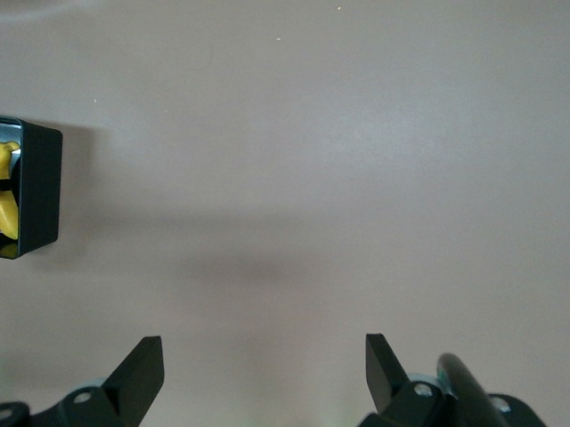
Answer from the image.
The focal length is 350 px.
Could you estimate how far the box at pixel (40,187) is from the camera?
[A] 61.1 cm
[B] 93.3 cm
[C] 40.1 cm
Answer: A
Could you estimate how far point (173,196) is from the camera?
[A] 112.0 cm
[B] 65.7 cm
Answer: B
Could you estimate how far point (247,209) is from the camera?
[A] 208.7 cm
[B] 116.1 cm
[C] 64.5 cm
Answer: C
Could you estimate how far point (488,388) is from the camera?
[A] 18.5 cm
[B] 64.3 cm
[C] 119.9 cm
[D] 34.5 cm
Answer: B
Could you estimate how far point (251,414) is from the camera?
[A] 69.9 cm
[B] 45.7 cm
[C] 107.0 cm
Answer: A
